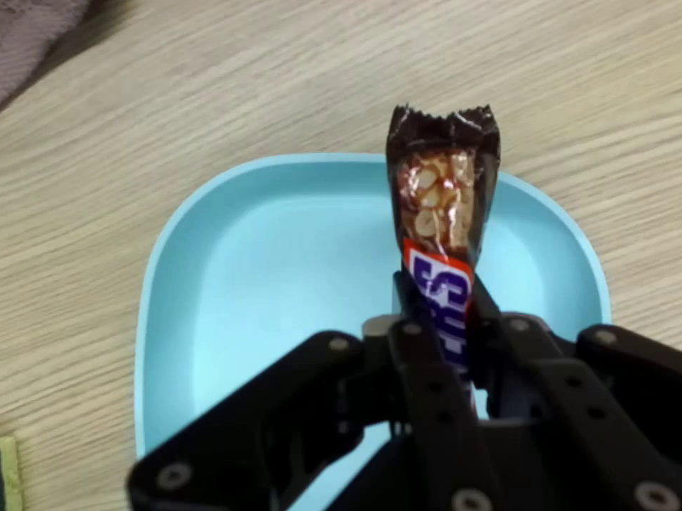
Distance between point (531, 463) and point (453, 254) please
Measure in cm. 6.9 cm
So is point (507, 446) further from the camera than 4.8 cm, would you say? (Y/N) Y
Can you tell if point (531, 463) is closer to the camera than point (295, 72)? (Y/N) Y
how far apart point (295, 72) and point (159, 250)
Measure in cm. 9.6 cm
